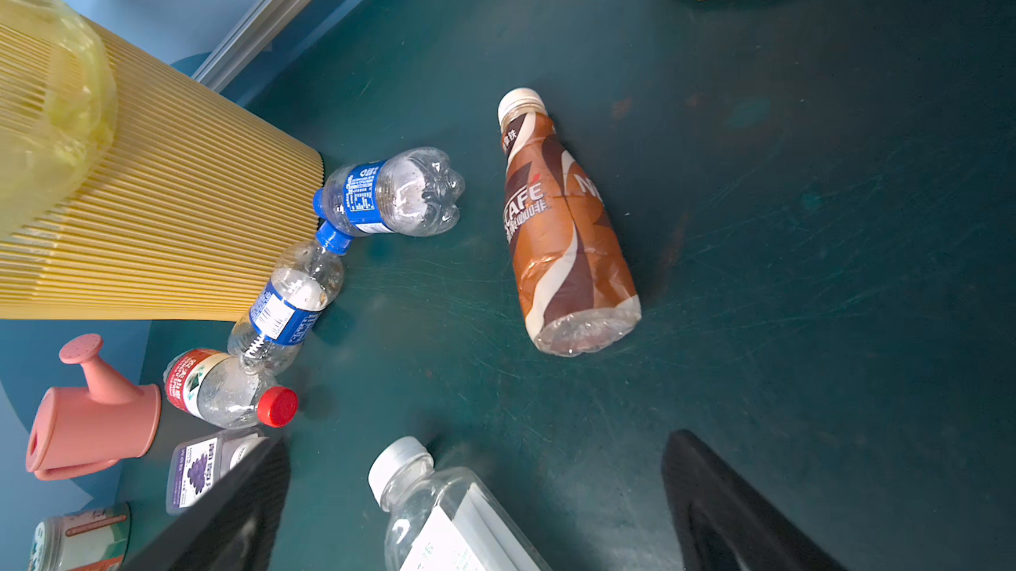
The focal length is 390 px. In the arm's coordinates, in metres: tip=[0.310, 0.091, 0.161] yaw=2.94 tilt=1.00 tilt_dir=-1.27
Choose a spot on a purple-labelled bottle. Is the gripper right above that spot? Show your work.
Purple-labelled bottle: pixel (199, 471)
Spot straight below the gripper: (628, 418)
Gap right in the image ≈ -0.403 m
Gap up in the image ≈ -0.055 m
Image right, in the arm's axes = (cos(yaw), sin(yaw)) = (cos(2.94), sin(2.94)) = (-0.980, 0.200)
Image up, in the arm's axes = (-sin(yaw), cos(yaw)) = (-0.200, -0.980)
Move = gap right · image right + gap up · image up = -0.403 · (-0.980, 0.200) + (-0.055) · (-0.200, -0.980) = (0.406, -0.027) m
Target = tip + move = (0.310, 0.091) + (0.406, -0.027) = (0.716, 0.064) m
Length of the move = √(0.406² + (-0.027)²) = 0.407 m
Lined up (within 0.02 m)? 0.407 ≥ 0.02, so no
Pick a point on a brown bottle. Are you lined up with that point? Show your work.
Brown bottle: pixel (566, 225)
Spot straight below the gripper: (628, 418)
Gap right in the image ≈ -0.001 m
Gap up in the image ≈ 0.086 m
Image right, in the arm's axes = (cos(yaw), sin(yaw)) = (cos(2.94), sin(2.94)) = (-0.980, 0.200)
Image up, in the arm's axes = (-sin(yaw), cos(yaw)) = (-0.200, -0.980)
Move = gap right · image right + gap up · image up = -0.001 · (-0.980, 0.200) + 0.086 · (-0.200, -0.980) = (-0.016, -0.084) m
Target = tip + move = (0.310, 0.091) + (-0.016, -0.084) = (0.294, 0.007) m
Length of the move = √((-0.016)² + (-0.084)²) = 0.086 m
Lined up (within 0.02 m)? 0.086 ≥ 0.02, so no
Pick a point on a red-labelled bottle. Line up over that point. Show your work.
Red-labelled bottle: pixel (191, 379)
Spot straight below the gripper: (628, 418)
Gap right in the image ≈ -0.394 m
Gap up in the image ≈ 0.025 m
Image right, in the arm's axes = (cos(yaw), sin(yaw)) = (cos(2.94), sin(2.94)) = (-0.980, 0.200)
Image up, in the arm's axes = (-sin(yaw), cos(yaw)) = (-0.200, -0.980)
Move = gap right · image right + gap up · image up = -0.394 · (-0.980, 0.200) + 0.025 · (-0.200, -0.980) = (0.381, -0.103) m
Target = tip + move = (0.310, 0.091) + (0.381, -0.103) = (0.691, -0.012) m
Length of the move = √(0.381² + (-0.103)²) = 0.395 m
Lined up before moving (within 0.02 m)? 0.395 ≥ 0.02, so no
